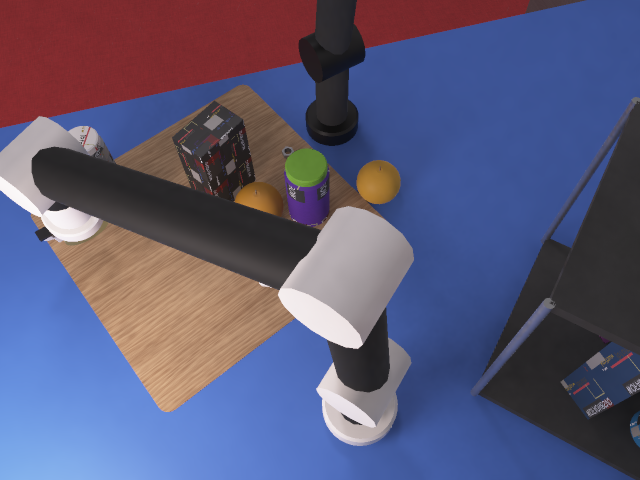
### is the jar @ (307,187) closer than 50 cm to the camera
No.

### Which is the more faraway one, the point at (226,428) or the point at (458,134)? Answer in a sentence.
I think the point at (458,134).

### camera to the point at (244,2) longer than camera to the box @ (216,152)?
Yes.

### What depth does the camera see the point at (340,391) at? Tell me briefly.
64.0 cm or so.

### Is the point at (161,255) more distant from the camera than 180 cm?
No.

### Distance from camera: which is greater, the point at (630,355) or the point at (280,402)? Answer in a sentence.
The farther one is the point at (280,402).

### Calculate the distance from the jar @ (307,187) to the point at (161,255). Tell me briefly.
Approximately 27.4 cm.

